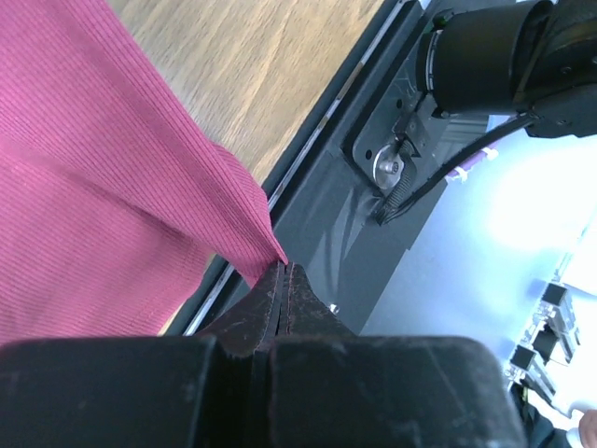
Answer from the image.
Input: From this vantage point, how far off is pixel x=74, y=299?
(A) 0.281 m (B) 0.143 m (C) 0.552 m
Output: (B) 0.143 m
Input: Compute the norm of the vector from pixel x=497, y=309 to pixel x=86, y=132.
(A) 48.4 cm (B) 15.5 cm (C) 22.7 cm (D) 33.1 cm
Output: (A) 48.4 cm
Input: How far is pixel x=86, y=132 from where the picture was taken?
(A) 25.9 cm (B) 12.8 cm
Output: (B) 12.8 cm
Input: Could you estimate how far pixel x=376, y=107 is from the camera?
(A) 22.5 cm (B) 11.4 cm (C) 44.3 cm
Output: (A) 22.5 cm
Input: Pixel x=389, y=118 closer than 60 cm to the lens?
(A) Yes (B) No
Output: (A) Yes
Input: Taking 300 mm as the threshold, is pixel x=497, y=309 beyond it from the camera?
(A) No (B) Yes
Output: (B) Yes
